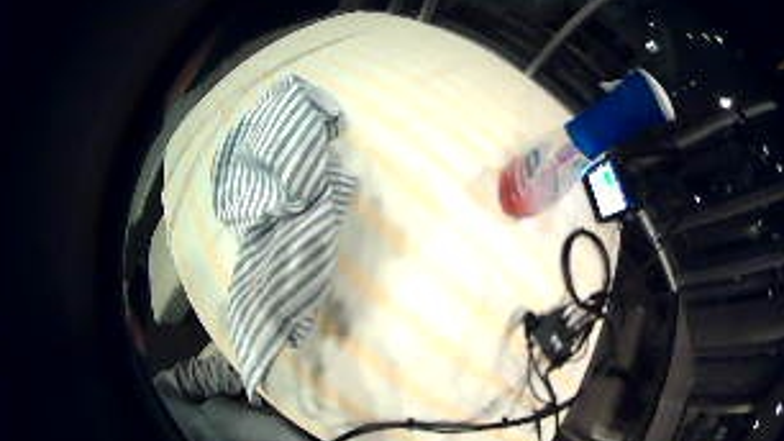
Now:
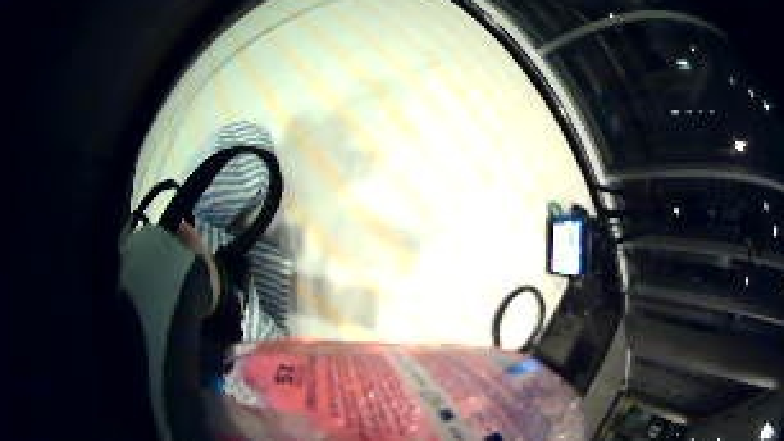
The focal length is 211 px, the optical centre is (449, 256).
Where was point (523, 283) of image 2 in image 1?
[578, 227]
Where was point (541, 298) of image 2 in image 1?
[600, 243]
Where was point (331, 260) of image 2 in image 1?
[402, 187]
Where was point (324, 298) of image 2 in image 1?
[392, 221]
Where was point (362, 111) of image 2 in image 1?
[417, 98]
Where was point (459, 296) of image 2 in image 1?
[525, 227]
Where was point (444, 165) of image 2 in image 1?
[485, 129]
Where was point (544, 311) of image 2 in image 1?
[607, 257]
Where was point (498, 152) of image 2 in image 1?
[522, 125]
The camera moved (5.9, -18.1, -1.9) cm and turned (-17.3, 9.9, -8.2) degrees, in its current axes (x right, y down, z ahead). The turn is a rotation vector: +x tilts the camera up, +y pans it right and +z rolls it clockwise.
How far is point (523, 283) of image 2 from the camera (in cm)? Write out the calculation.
Match in image 1: (578, 227)
Lens distortion: too large to triangulate
Depth ~ 37.0 cm
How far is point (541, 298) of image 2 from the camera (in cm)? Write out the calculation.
Match in image 1: (600, 243)
Lens distortion: too large to triangulate
Depth ~ 39.9 cm
